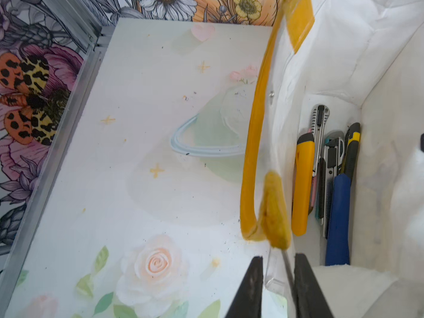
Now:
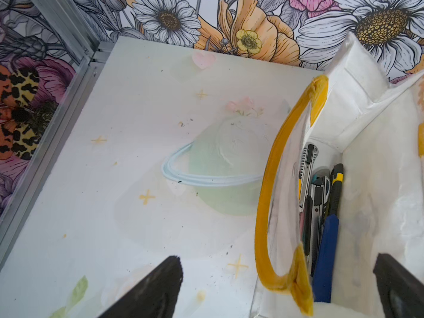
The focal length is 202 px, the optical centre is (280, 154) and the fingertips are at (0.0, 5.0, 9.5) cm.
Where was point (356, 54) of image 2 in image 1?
out of view
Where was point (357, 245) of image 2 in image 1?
[380, 200]
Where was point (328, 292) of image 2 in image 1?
[346, 255]
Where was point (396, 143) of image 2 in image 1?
out of view
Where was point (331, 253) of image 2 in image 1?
[344, 210]
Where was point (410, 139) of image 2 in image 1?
out of view
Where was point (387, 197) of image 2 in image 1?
[412, 137]
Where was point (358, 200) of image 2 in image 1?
[380, 153]
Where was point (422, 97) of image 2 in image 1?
out of view
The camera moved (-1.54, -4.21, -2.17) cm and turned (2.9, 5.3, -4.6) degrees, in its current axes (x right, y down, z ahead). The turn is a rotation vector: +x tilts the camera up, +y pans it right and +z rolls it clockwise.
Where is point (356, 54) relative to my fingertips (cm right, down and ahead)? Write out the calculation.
In image 1: out of view, so can't triangulate
Depth ≈ 23.4 cm
Right of the camera ≈ 8.8 cm
Down from the camera ≈ -10.8 cm
From the fingertips = (right, down, depth) - fingertips = (8.8, -10.8, 23.4) - (0.0, 5.0, 9.5) = (8.8, -15.8, 13.9) cm
If I closed now, would that point be between the fingertips? no
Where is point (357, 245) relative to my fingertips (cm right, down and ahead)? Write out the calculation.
In image 1: (380, 200)
Lens distortion: small, but non-square pixels can throw off triangulation
Depth ≈ 28.6 cm
Right of the camera ≈ 11.0 cm
Down from the camera ≈ 12.0 cm
From the fingertips = (right, down, depth) - fingertips = (11.0, 12.0, 28.6) - (0.0, 5.0, 9.5) = (11.0, 7.0, 19.1) cm
If I closed now, would that point be between the fingertips? no
